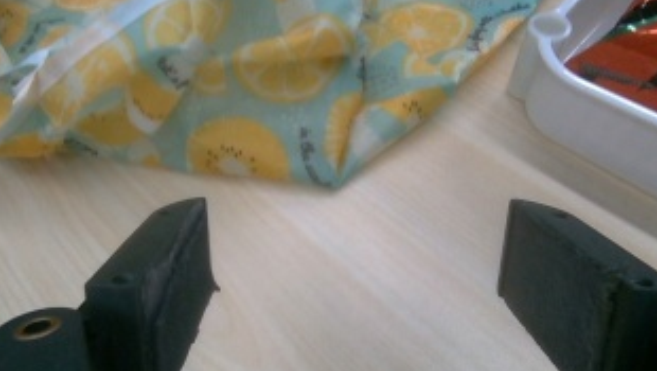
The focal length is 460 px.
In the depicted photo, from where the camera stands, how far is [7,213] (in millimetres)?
200

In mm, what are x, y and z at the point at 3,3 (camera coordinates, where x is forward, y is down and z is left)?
(277, -112, 201)

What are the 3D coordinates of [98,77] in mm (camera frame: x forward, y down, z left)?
(151, -36, 77)

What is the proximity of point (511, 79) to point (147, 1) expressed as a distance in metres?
0.156

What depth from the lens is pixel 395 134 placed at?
0.197 meters

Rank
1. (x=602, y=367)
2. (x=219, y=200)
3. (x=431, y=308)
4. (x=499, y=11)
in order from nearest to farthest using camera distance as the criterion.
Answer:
(x=602, y=367)
(x=431, y=308)
(x=219, y=200)
(x=499, y=11)

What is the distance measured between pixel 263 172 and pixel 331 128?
0.114ft

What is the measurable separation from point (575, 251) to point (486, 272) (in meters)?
0.102

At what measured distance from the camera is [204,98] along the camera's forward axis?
18.2cm

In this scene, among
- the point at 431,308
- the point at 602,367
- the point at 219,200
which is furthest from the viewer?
the point at 219,200

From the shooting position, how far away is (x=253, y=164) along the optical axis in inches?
7.73

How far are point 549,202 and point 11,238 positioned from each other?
0.746ft

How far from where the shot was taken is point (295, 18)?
0.586 ft

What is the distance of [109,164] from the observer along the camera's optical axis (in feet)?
0.690

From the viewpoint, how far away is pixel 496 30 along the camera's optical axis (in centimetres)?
22.1

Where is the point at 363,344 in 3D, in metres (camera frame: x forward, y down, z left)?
(0.163, 0.057, -0.012)

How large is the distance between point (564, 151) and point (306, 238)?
117mm

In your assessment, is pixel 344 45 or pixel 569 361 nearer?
pixel 569 361

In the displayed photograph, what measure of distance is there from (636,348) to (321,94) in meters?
0.148

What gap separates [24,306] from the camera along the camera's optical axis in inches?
6.97

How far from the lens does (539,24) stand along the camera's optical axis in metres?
0.191

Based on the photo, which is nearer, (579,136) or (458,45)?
(579,136)
